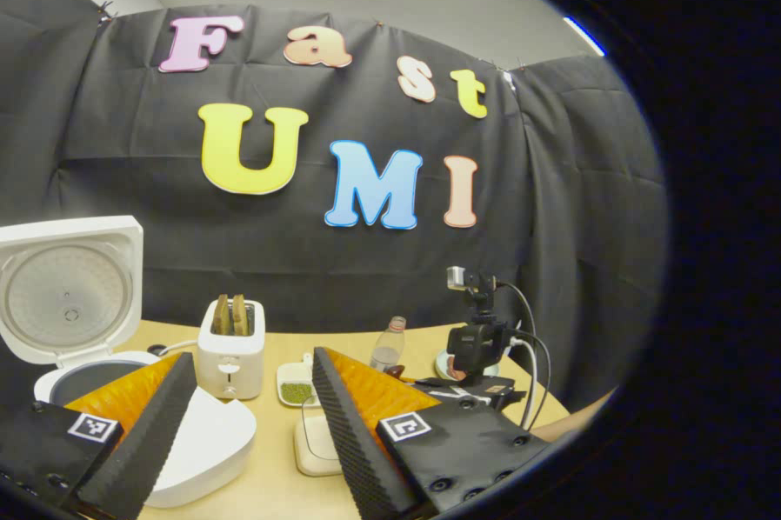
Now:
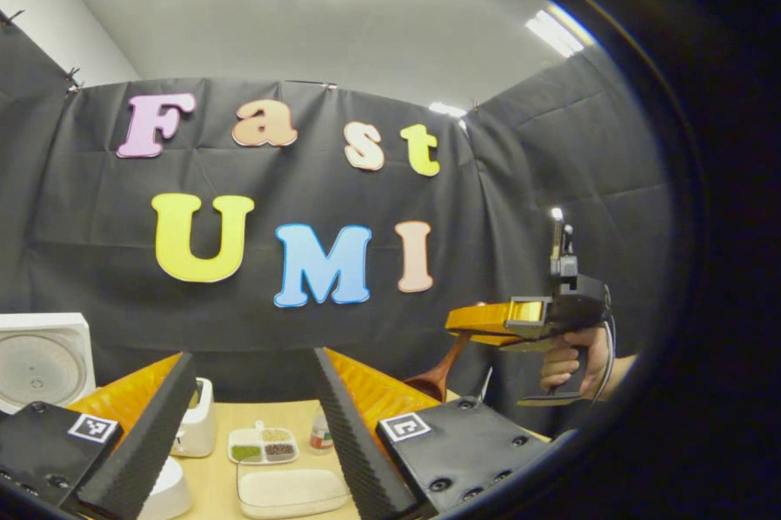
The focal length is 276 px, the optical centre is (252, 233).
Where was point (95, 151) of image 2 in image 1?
[134, 68]
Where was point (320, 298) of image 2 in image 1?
[370, 220]
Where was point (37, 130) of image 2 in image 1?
[69, 52]
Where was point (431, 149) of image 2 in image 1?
[480, 94]
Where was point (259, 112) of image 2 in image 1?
[311, 36]
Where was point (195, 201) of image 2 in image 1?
[246, 111]
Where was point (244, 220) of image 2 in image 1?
[298, 132]
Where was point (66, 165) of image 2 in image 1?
[101, 83]
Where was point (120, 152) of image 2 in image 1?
[162, 67]
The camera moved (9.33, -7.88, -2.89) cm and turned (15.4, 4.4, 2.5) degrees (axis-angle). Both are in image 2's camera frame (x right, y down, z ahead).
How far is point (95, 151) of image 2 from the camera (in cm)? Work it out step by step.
In image 1: (134, 68)
Lens distortion: too large to triangulate
Estimated depth: about 90.3 cm
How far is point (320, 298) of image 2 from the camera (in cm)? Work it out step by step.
In image 1: (370, 220)
Lens distortion: too large to triangulate
Estimated depth: about 89.3 cm
